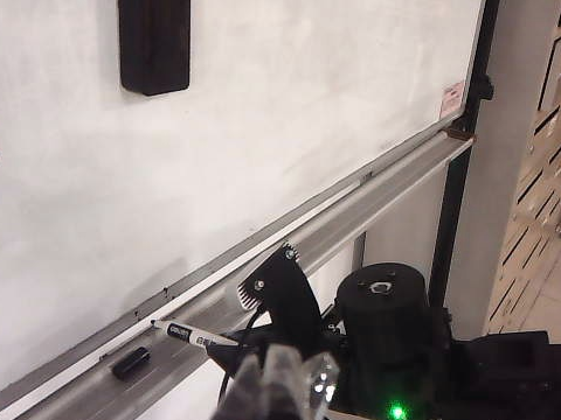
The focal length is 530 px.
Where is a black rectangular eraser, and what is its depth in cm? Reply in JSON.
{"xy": [153, 7], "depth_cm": 39.6}
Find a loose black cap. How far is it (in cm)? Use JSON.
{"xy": [130, 361], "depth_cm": 49.4}
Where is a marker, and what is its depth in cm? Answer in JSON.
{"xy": [187, 334], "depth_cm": 50.5}
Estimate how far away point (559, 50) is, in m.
1.163
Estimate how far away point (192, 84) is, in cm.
48.2
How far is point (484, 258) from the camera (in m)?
1.340
